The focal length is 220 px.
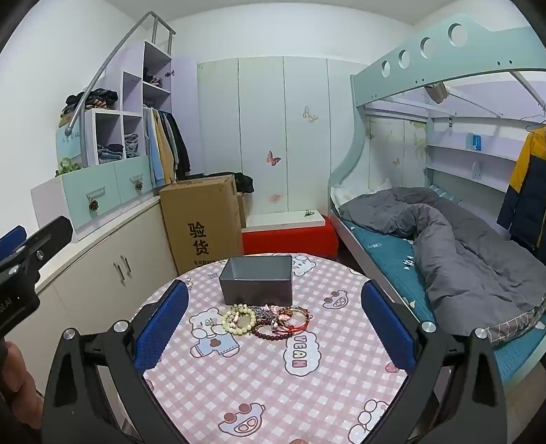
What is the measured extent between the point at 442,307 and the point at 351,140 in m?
1.616

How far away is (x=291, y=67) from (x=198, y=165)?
119.6 centimetres

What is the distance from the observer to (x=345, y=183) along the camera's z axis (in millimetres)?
1884

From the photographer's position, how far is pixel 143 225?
1024mm

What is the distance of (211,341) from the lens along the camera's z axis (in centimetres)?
32.8

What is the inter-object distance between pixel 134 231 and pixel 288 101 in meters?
1.541

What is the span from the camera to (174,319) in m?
0.089

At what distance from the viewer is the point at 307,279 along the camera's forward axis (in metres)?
0.491

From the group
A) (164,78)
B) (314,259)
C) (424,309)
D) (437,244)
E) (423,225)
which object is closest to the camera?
(314,259)

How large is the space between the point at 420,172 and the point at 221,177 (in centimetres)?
196.6

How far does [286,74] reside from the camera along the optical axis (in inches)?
61.20

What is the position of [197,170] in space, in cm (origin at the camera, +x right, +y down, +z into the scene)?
(-64.6, -43.8, 173.7)

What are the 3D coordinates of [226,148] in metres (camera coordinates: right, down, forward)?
(-0.406, -0.634, 1.771)

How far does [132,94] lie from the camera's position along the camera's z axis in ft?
3.407

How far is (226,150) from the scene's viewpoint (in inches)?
69.92

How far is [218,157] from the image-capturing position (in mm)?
1793

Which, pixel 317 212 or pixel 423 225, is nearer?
pixel 423 225

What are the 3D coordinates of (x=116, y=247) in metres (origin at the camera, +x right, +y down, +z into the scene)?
(-0.704, 0.114, 0.781)

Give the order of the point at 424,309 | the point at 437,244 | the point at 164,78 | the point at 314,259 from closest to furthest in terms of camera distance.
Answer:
the point at 314,259
the point at 424,309
the point at 437,244
the point at 164,78

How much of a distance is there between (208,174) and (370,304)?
1910 millimetres

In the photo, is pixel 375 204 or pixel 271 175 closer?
pixel 375 204

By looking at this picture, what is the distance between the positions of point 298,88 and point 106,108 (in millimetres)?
1487
